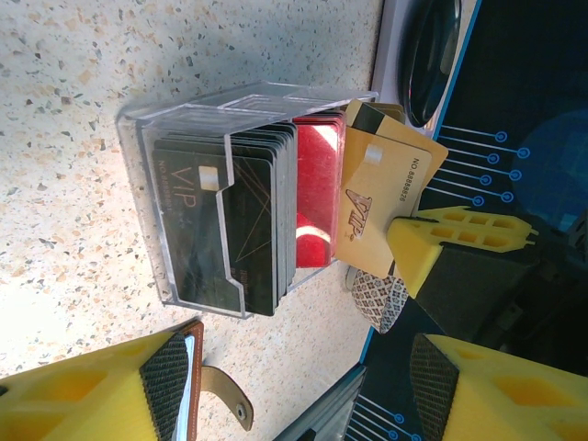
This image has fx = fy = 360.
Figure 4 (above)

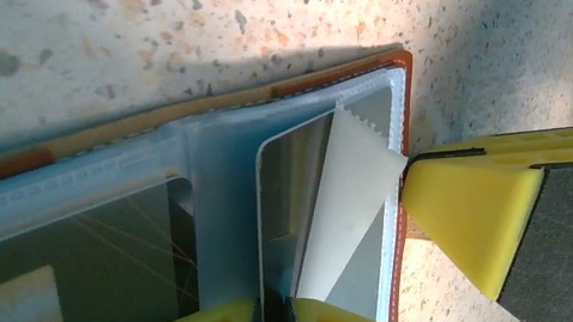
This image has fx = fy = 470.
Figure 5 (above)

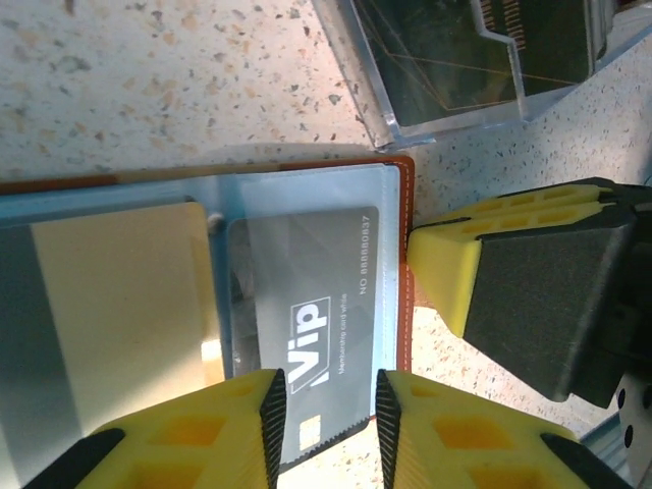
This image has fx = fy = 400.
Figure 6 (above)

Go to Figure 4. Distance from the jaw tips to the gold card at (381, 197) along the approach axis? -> Looking down the gripper's axis, the fingertips are behind the gold card at (381, 197) by 114 mm.
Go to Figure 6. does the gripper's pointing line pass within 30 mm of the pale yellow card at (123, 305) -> no
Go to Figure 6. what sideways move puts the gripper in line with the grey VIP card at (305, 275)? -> The lateral move that lines the hand up with the grey VIP card at (305, 275) is 8 mm left.
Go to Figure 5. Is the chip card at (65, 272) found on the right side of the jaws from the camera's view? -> no
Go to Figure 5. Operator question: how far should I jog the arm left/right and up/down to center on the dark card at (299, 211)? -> Aligning the claw with the dark card at (299, 211) in the end effector's frame takes 5 mm right and 14 mm up.
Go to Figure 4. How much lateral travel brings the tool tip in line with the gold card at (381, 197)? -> In the left-right direction, the gold card at (381, 197) is displaced from the claw by 45 mm right.
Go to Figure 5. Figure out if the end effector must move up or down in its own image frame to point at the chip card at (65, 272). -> In my own camera frame, to point at the chip card at (65, 272) I have to go up.
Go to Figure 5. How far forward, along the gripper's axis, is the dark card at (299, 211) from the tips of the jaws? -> Along the tool axis, the dark card at (299, 211) sits beyond the tool tip by 18 mm.
